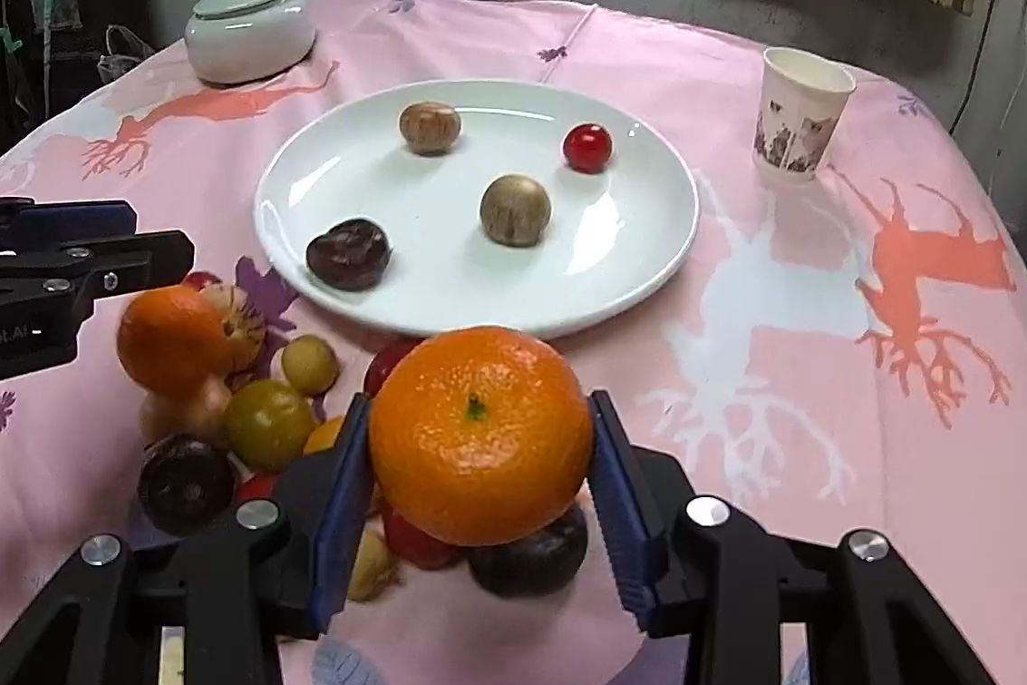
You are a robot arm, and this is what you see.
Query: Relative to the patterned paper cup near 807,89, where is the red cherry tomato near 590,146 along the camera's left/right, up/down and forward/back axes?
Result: Left 14.4 cm, then down 3.9 cm, then forward 4.0 cm
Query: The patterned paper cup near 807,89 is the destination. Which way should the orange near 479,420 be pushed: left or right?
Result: Right
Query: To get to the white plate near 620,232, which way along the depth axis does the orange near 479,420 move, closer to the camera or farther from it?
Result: Farther
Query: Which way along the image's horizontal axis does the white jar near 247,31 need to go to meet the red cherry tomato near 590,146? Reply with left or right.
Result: Right
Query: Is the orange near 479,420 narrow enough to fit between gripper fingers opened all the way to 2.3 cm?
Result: No
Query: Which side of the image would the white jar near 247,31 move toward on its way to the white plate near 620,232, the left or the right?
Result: Right
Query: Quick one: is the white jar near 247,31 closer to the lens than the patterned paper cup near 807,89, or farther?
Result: Farther
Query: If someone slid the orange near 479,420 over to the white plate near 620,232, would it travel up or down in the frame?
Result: Up
